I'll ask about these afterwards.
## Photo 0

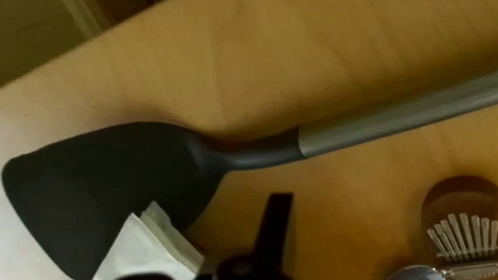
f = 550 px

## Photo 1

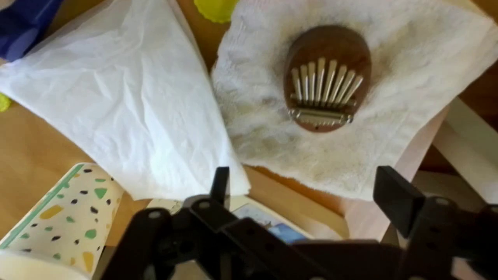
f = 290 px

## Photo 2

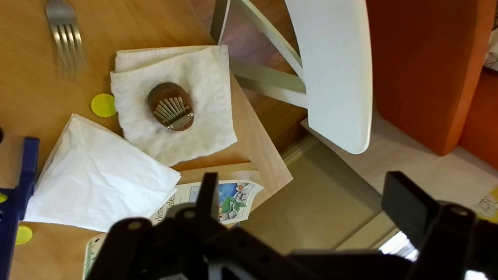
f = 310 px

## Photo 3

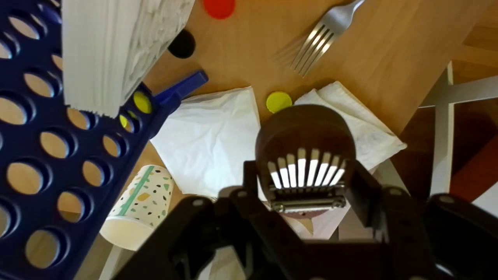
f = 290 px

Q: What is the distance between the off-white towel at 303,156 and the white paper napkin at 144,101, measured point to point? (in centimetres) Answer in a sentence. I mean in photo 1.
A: It's about 13.3 centimeters.
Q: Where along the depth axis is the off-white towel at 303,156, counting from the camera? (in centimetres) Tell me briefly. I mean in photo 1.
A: Maybe 22.1 centimeters.
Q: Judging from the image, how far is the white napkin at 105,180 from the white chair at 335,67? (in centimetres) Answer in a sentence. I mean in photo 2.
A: The distance is about 35.0 centimeters.
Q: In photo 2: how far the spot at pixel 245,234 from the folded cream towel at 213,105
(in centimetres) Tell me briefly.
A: Straight line: 35.9 centimeters.
